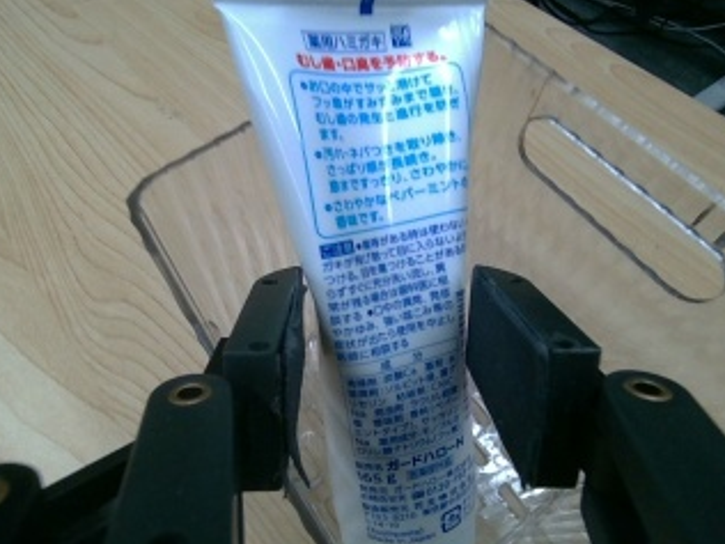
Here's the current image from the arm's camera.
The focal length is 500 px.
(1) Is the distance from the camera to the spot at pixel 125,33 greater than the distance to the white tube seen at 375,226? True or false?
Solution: true
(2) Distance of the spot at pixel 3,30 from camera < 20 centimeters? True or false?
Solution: false
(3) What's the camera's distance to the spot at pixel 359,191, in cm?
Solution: 8.2 centimeters
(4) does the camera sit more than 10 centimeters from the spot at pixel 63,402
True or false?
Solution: true
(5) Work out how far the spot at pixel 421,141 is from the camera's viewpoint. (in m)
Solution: 0.083 meters
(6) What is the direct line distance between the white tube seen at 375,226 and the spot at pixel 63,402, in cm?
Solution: 15.3 centimeters
